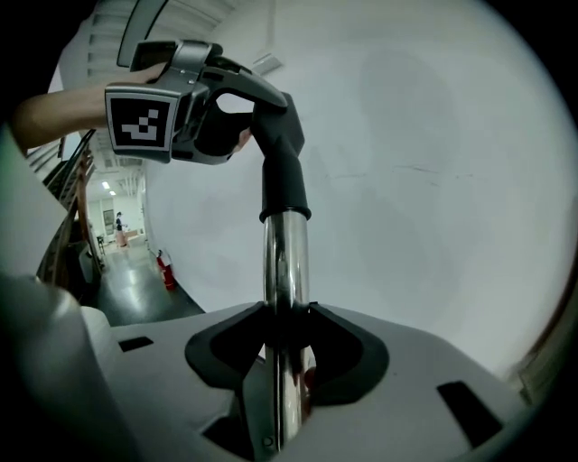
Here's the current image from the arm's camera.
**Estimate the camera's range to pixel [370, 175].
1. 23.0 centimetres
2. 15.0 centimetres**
1. 23.0 centimetres

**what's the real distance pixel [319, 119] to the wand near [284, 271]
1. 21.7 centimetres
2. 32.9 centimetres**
2. 32.9 centimetres

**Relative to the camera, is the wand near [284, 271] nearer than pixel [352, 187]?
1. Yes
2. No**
1. Yes

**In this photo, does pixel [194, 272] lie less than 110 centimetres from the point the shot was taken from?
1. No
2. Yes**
2. Yes

